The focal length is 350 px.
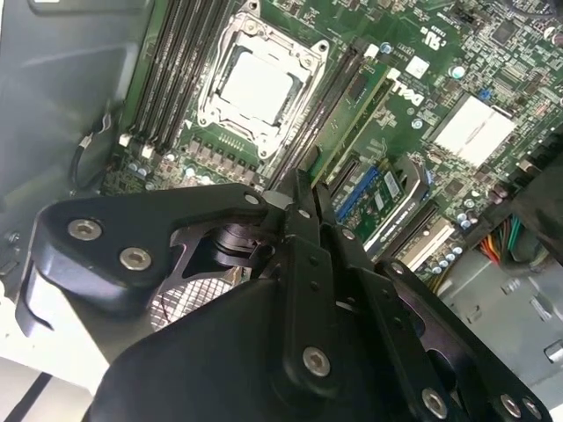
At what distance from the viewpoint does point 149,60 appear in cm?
26.3

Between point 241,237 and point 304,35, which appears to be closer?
point 241,237

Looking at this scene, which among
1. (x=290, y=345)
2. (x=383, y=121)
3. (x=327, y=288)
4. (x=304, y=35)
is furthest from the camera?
(x=383, y=121)

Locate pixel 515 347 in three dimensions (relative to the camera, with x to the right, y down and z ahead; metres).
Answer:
(0.164, 0.098, 0.241)

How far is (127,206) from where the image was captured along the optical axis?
8.7 cm

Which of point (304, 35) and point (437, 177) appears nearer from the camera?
point (304, 35)

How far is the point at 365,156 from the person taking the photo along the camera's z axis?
0.944 ft

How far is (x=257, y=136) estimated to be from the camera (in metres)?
0.28

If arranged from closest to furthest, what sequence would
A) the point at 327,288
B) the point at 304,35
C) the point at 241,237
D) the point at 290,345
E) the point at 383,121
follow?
the point at 290,345, the point at 327,288, the point at 241,237, the point at 304,35, the point at 383,121

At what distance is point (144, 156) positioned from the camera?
30.5 cm

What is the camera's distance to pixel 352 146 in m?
0.28

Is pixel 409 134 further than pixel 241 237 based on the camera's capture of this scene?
Yes

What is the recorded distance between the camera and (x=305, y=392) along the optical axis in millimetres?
61

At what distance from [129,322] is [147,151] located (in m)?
0.23

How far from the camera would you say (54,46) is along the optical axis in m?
0.17

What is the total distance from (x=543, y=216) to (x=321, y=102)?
0.575 feet

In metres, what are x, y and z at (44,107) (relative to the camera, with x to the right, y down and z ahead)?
(-0.130, -0.056, 0.190)

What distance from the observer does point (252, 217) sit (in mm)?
114

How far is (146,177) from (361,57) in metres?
0.21

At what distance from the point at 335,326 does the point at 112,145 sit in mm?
286

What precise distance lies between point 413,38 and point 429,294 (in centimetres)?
19.8

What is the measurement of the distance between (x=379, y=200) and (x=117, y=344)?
216mm

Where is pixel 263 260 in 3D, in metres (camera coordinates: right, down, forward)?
(-0.006, 0.018, 0.117)
